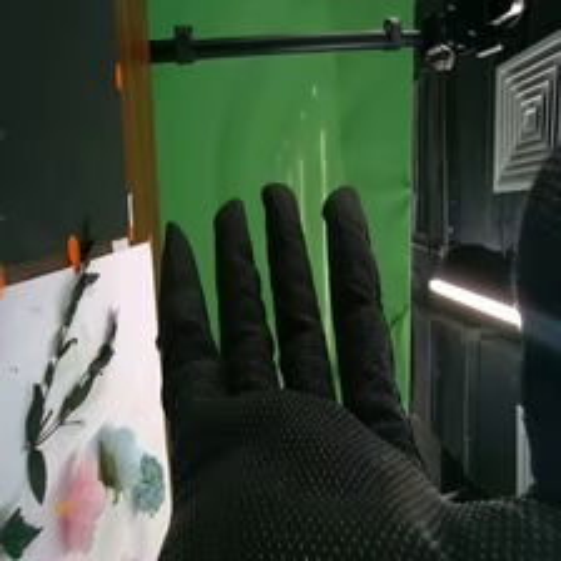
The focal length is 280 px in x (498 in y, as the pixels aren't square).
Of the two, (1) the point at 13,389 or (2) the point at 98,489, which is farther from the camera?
(2) the point at 98,489

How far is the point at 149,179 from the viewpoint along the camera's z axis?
0.45m

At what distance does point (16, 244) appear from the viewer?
0.20m

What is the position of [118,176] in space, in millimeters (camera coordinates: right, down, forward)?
(-204, -71, 349)

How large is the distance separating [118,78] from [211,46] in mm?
167

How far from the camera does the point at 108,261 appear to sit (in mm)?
315

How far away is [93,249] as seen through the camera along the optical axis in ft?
0.94

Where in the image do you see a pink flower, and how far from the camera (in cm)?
(81, 504), 24.6 cm

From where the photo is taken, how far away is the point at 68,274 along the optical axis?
0.810ft

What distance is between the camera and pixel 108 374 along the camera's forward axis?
0.30 metres

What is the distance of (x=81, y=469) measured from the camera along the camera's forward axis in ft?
0.82

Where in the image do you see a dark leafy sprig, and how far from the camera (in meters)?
(78, 391), 0.252 meters

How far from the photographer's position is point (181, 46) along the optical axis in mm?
475

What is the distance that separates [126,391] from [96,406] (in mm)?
60

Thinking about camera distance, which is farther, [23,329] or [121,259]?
[121,259]

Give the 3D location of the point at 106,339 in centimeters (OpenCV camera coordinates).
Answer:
(-18.9, 3.7, 30.0)

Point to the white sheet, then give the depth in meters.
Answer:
(23, 356), 0.197 meters

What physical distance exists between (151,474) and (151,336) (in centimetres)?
11.0

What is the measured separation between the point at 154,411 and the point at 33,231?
0.791 ft

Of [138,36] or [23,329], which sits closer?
[23,329]

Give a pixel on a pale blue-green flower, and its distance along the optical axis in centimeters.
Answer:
[118,459], 29.1 centimeters
